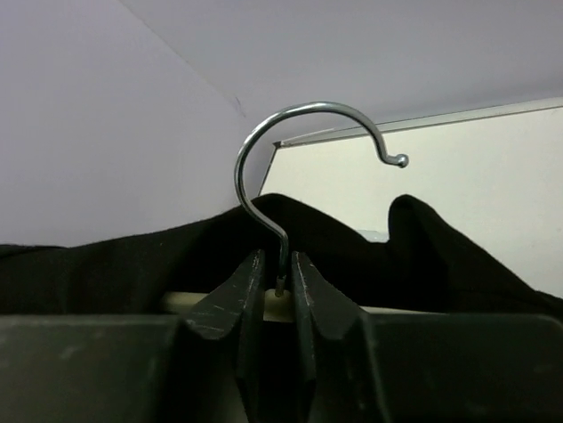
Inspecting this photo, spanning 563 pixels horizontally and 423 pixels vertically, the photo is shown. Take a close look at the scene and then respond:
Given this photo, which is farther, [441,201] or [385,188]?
[385,188]

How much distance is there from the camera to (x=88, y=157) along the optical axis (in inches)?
25.38

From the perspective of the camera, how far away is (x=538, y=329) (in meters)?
0.033

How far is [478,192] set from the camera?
0.569m

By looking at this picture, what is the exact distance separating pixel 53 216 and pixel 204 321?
0.649 m

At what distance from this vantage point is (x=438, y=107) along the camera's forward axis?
0.695 metres

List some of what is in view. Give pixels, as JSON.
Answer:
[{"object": "wire hook", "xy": [310, 108]}, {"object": "hanger", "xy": [280, 305]}, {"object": "skirt", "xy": [414, 246]}]

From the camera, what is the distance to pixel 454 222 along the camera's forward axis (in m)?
0.570

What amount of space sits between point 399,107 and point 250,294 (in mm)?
724

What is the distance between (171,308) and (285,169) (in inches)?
31.07

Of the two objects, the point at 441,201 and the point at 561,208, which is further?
the point at 441,201

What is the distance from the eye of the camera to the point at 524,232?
1.640 feet

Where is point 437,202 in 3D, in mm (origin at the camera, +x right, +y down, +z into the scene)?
(269, -15, 605)

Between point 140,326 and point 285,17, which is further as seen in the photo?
point 285,17

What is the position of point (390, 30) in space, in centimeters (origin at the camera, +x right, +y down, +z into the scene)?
(17.9, -29.9, 57.4)

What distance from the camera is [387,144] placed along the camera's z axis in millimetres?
740

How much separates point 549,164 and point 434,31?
269 mm

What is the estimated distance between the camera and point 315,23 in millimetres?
605
